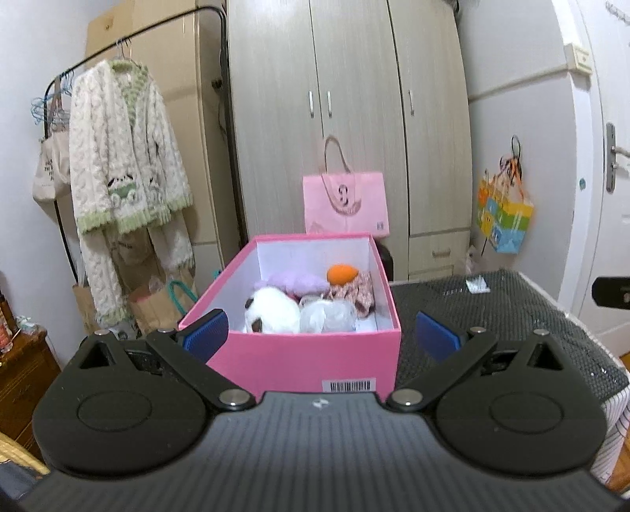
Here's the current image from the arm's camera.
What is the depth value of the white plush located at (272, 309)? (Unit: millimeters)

339

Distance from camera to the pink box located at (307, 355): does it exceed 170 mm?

yes

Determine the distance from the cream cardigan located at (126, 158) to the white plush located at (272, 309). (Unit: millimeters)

869

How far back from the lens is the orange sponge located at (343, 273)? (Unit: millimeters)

484

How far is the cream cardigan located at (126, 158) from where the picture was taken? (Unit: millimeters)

831

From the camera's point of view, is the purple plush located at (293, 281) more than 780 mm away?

no

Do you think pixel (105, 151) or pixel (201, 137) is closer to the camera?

pixel (105, 151)

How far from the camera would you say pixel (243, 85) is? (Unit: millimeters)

1042

